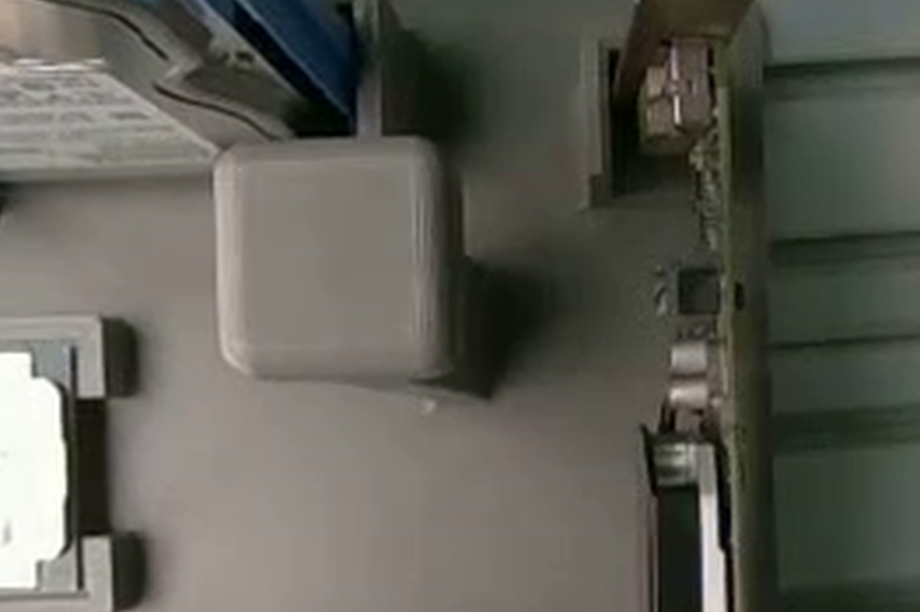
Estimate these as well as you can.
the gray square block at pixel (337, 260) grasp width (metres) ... 0.029
